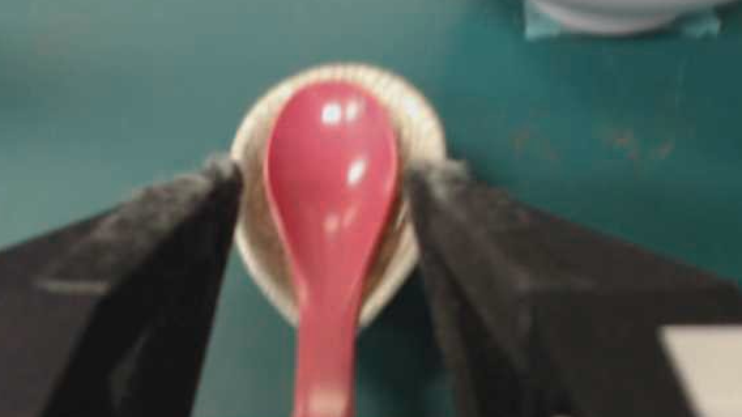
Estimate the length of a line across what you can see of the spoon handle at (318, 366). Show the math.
True size ≈ 1.3 cm
Edges: (297, 365), (352, 369)
Size in pixels = sqrt((352 - 297)^2 + (369 - 365)^2) = 55 px
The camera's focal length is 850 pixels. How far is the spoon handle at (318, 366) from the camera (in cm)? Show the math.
Depth = focal length * true size / size in pixels = 850 * 1.3 / 55 = 20.1 cm
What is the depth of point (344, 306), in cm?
21.6
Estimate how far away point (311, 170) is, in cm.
24.9
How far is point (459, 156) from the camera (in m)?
0.277
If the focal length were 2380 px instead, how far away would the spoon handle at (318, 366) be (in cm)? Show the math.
Depth = focal length * true size / size in pixels = 2380 * 1.3 / 55 = 56.3 cm
